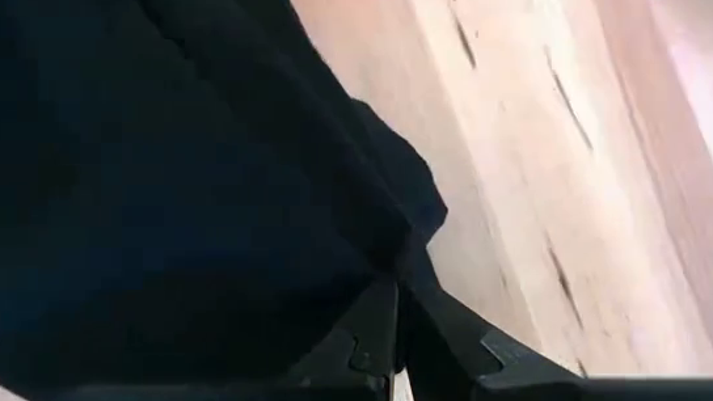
<question>How far is pixel [49, 153] from me, looking through this camera? Report lengths in metres. A rough figure will do. Number only.</question>
<answer>0.13</answer>
<question>What is the depth value of pixel [631, 28]? Report lengths in metres. A rough figure will do. Number only.</question>
<answer>0.16</answer>
<question>Looking at this photo, what's the depth of pixel [140, 212]? Report lengths in metres. A rough figure will do. Number only.</question>
<answer>0.13</answer>
